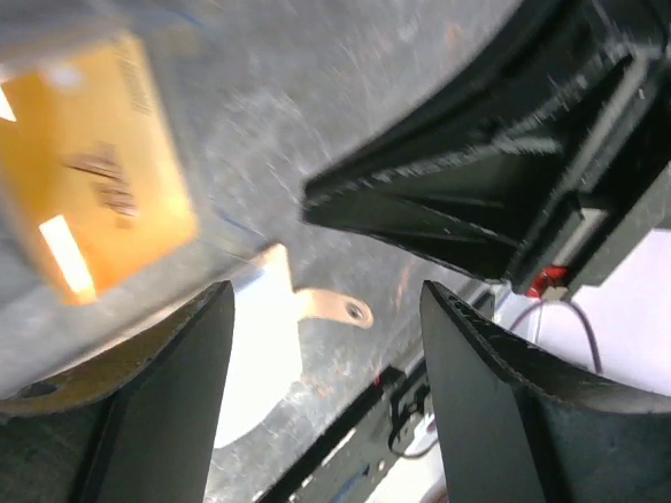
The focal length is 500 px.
Would the gripper still be short of the orange-yellow credit card after advancing 5.7 cm in the direction it points?
1: Yes 2: No
Answer: 2
By how much, and which way, is the orange-yellow credit card off to the side of the gripper?
1: 8.4 cm to the left 2: 8.4 cm to the right
Answer: 1
